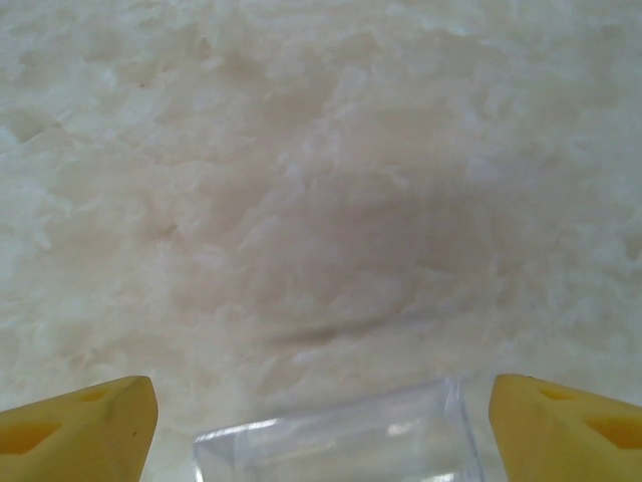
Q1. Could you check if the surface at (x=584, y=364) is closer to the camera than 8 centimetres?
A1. Nope.

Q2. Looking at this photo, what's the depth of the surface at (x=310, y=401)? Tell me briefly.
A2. It's roughly 20.7 centimetres from the lens.

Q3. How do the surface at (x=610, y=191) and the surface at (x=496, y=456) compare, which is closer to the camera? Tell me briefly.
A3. The surface at (x=496, y=456) is closest.

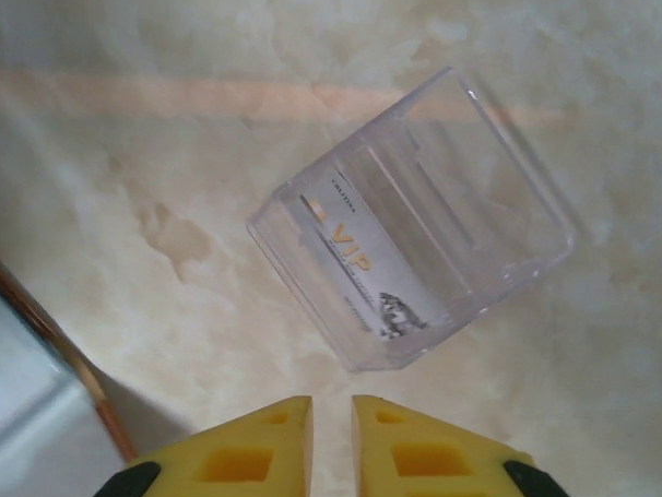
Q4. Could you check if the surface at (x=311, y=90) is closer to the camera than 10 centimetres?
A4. Nope.

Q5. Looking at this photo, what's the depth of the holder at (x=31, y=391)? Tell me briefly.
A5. It's roughly 21.5 centimetres from the lens.

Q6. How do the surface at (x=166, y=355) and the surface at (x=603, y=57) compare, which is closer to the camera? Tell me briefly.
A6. The surface at (x=166, y=355) is closest.

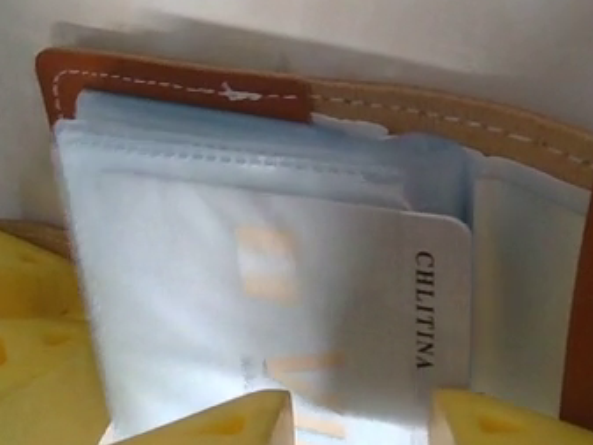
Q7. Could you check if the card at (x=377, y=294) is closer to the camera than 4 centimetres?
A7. Nope.

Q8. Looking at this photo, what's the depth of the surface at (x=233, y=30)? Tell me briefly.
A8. It's roughly 10.4 centimetres from the lens.

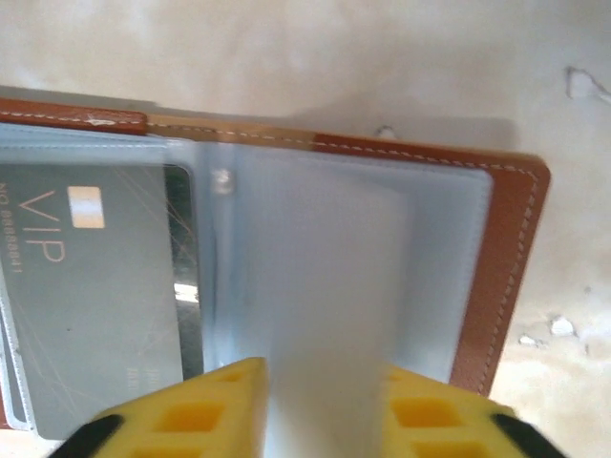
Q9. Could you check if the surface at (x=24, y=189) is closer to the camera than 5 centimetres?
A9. Nope.

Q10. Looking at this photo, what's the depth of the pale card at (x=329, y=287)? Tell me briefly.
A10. It's roughly 10.6 centimetres from the lens.

